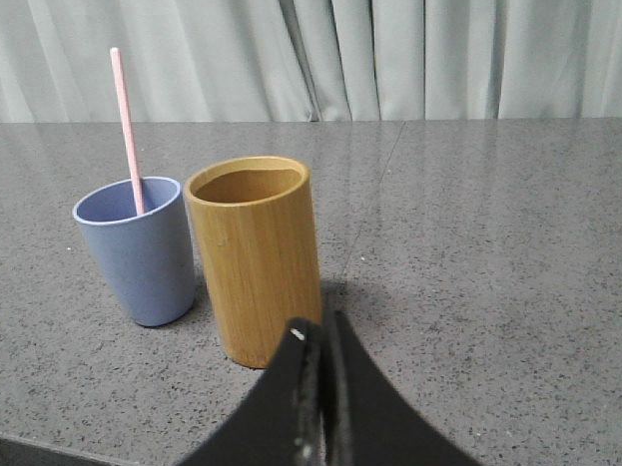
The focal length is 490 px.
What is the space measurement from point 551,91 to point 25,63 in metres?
0.939

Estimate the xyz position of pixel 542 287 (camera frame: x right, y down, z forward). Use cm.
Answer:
(18.4, 4.4, 39.6)

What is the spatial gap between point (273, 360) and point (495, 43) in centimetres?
73.9

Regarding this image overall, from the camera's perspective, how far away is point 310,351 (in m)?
0.095

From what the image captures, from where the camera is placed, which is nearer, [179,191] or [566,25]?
[179,191]

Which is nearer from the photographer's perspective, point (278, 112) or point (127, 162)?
point (127, 162)

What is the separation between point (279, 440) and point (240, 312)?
0.272 metres

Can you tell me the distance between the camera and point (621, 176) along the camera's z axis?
0.545m

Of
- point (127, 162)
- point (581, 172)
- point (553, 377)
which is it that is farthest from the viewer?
point (127, 162)

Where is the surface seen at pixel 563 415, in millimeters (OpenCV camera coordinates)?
(148, 107, 295)

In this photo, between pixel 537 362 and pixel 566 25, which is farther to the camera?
pixel 566 25

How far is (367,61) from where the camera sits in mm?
759

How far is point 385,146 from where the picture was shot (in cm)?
69.6

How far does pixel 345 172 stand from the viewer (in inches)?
25.05

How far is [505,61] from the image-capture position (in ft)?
2.327

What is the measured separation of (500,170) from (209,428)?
0.448m

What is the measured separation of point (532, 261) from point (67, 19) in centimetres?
85.7

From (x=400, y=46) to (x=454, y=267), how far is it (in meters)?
0.431

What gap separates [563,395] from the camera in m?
0.307

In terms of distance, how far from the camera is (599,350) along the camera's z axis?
0.334 m

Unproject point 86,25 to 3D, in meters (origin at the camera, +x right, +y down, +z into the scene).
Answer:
(-0.395, -0.365, 0.861)

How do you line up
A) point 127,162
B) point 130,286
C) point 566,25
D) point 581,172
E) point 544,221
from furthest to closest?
point 127,162, point 566,25, point 581,172, point 544,221, point 130,286

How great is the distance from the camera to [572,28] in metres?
0.670
